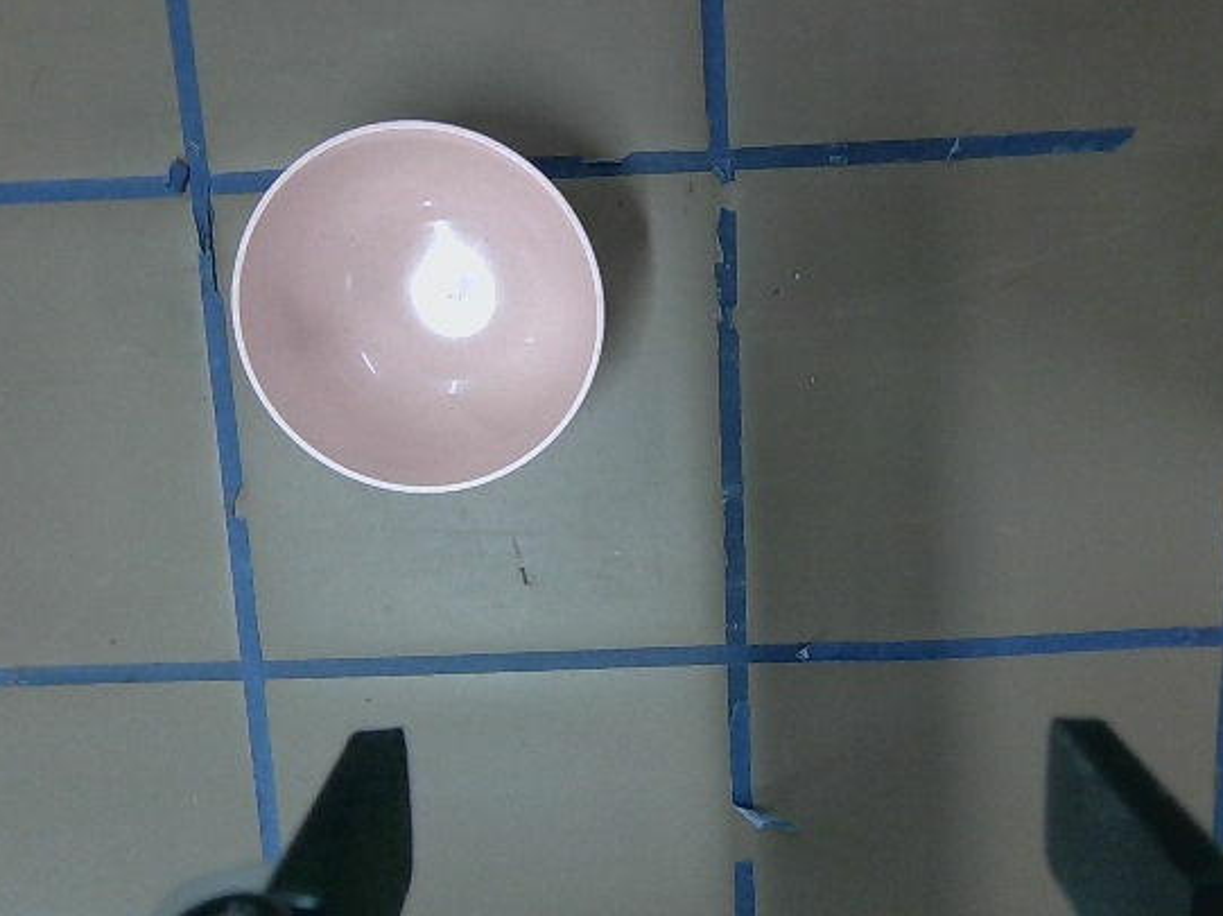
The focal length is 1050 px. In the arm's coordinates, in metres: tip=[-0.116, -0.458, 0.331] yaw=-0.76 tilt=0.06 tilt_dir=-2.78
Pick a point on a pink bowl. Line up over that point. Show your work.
Pink bowl: at (419, 288)
Going straight down, the gripper lands at: (685, 384)
Gap right in the image ≈ -0.121 m
Gap up in the image ≈ 0.046 m
Image right, in the arm's axes = (cos(yaw), sin(yaw)) = (cos(-0.76), sin(-0.76)) = (0.725, -0.689)
Image up, in the arm's axes = (-sin(yaw), cos(yaw)) = (0.689, 0.725)
Move = gap right × image right + gap up × image up = -0.121 × (0.725, -0.689) + 0.046 × (0.689, 0.725) = (-0.056, 0.117) m
Goal = tip + move = (-0.116, -0.458) + (-0.056, 0.117) = (-0.172, -0.341) m
Length of the move = √((-0.056)² + 0.117²) = 0.130 m
Lined up to begin with (within 0.02 m)? 0.130 ≥ 0.02, so no
